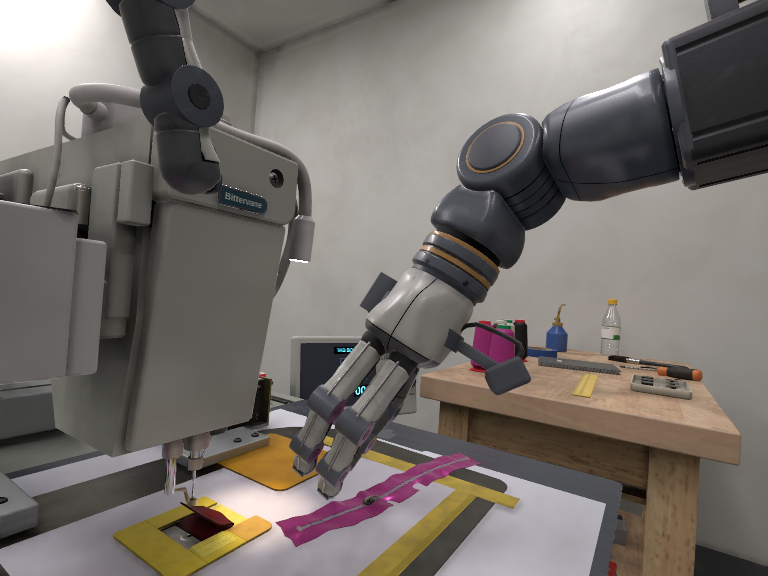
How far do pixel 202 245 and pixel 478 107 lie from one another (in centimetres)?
216.3

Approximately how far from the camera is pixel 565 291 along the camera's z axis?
1.842m

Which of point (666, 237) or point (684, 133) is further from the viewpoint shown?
point (666, 237)

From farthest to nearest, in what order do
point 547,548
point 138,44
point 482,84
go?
point 482,84 > point 547,548 > point 138,44

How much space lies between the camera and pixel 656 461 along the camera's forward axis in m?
0.710

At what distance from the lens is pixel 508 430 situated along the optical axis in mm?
870

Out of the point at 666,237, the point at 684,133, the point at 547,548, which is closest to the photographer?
the point at 684,133

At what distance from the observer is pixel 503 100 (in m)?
2.041

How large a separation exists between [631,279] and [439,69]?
146.1 cm

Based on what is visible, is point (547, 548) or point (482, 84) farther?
point (482, 84)

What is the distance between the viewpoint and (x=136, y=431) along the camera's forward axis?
0.223 m

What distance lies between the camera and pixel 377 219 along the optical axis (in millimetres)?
2415

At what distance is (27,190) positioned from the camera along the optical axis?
29.4 centimetres

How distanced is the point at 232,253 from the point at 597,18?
2.223m

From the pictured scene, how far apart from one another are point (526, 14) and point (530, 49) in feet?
0.597

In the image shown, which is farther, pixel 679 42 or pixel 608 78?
pixel 608 78

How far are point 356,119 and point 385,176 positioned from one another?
0.448 metres

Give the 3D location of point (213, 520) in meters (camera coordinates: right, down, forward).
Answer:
(-0.117, 0.160, 0.284)

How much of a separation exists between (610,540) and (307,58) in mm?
3112

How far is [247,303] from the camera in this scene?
0.266 metres

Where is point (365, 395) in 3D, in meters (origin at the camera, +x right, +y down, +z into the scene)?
(-0.011, 0.066, 0.253)

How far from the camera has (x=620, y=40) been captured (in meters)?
1.775

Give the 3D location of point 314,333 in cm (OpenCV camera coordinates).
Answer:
(-44.3, 29.0, 263.4)
